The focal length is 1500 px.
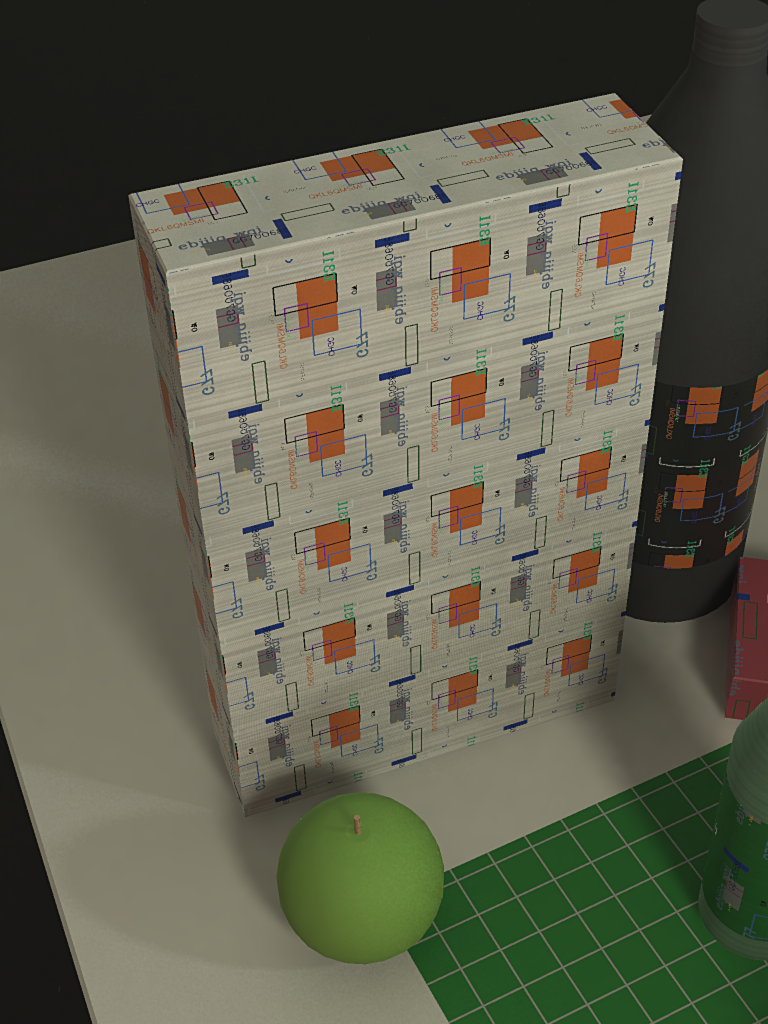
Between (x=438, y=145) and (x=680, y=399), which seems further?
(x=680, y=399)

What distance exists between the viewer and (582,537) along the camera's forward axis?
0.65 m

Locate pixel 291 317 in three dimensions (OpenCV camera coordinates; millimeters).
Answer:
(-32, -67, 519)

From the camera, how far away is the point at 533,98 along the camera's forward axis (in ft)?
8.03

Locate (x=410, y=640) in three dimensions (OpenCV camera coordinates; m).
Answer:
(0.012, 0.056, 0.655)

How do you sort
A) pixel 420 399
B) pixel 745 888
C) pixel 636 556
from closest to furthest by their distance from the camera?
pixel 420 399
pixel 745 888
pixel 636 556

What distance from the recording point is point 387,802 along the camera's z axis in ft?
2.06

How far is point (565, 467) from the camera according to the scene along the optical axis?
61.9 cm

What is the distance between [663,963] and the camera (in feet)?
2.09

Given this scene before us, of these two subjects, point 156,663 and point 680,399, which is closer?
point 680,399

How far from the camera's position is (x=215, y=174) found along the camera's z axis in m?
2.29

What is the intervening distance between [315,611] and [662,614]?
0.758 feet

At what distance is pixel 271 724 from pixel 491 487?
0.482 ft

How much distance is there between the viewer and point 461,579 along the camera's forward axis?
0.64 m

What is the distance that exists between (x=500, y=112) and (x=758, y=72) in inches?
73.66

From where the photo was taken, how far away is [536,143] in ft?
1.79

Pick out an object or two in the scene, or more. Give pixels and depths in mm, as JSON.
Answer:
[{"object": "box", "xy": [410, 432], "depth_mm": 575}]

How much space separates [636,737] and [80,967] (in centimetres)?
27.9
